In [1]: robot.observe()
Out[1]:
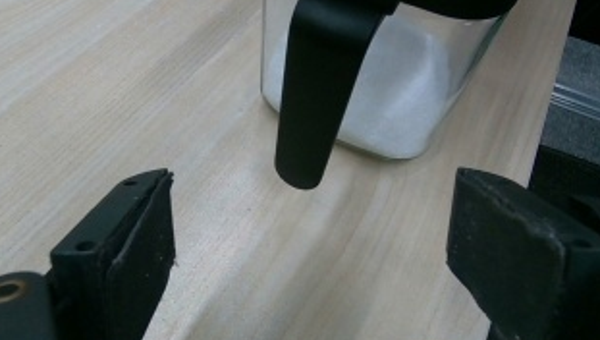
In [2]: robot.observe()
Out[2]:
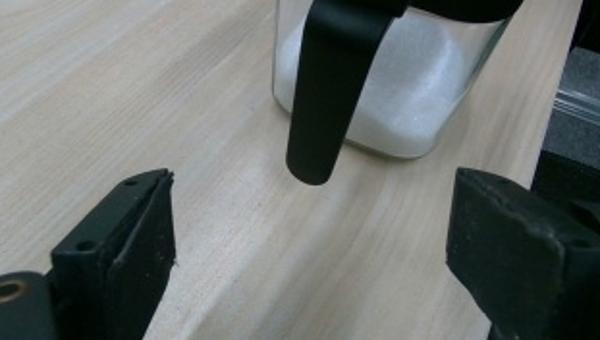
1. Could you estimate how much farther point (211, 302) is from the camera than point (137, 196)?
52 millimeters
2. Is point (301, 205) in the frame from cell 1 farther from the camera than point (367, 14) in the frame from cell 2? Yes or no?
yes
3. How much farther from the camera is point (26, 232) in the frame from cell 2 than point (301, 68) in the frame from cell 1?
32 millimeters
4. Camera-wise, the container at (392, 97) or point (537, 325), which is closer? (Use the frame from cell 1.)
point (537, 325)
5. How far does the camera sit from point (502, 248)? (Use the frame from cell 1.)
80 millimeters
